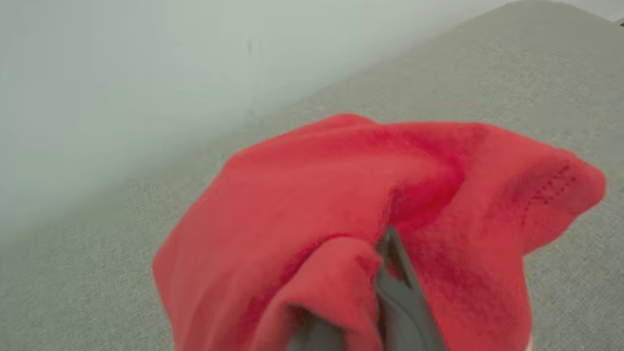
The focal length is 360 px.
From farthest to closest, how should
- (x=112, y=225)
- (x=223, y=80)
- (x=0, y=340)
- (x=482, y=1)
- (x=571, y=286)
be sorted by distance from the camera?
1. (x=482, y=1)
2. (x=223, y=80)
3. (x=112, y=225)
4. (x=0, y=340)
5. (x=571, y=286)

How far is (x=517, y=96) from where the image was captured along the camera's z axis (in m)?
0.349

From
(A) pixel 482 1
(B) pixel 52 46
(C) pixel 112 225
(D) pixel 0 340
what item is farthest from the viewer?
(A) pixel 482 1

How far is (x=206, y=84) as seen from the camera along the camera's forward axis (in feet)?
1.575

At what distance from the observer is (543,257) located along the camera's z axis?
0.223 m

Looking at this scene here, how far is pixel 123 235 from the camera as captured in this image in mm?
303

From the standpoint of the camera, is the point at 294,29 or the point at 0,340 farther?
the point at 294,29

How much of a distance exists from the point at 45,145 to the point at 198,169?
207mm

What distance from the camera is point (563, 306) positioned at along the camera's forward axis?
201mm

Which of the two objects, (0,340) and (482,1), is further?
(482,1)

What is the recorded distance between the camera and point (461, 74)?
392 mm

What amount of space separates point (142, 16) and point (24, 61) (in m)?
0.118

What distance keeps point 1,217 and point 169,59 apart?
0.893ft

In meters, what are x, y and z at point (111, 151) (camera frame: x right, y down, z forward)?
(-0.243, -0.029, 0.472)

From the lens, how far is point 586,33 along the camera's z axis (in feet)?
1.353

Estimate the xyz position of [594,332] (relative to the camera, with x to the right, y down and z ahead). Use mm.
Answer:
(172, 96, 189)

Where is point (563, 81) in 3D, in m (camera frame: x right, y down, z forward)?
(0.270, -0.102, 0.354)

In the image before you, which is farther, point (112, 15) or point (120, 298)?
point (112, 15)

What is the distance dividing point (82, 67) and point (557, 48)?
1.747ft

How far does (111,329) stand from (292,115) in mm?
251

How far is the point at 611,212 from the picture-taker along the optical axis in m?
0.239

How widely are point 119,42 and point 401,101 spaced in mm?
303

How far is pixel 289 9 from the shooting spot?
1.549 feet
